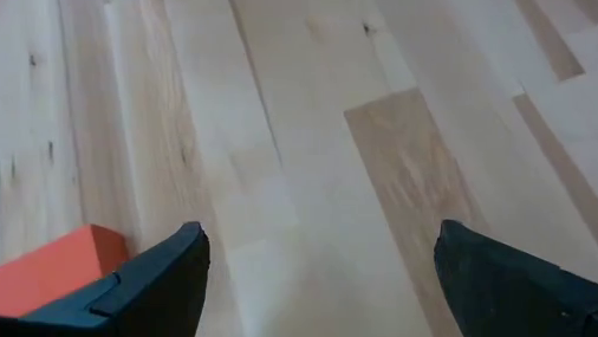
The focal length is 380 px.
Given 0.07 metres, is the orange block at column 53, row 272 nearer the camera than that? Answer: no
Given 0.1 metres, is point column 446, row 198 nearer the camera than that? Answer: no
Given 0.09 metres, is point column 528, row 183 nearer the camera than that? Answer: no
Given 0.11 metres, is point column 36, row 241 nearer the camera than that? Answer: no
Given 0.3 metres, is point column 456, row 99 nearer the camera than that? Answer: yes
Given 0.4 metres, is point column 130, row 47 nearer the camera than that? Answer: yes
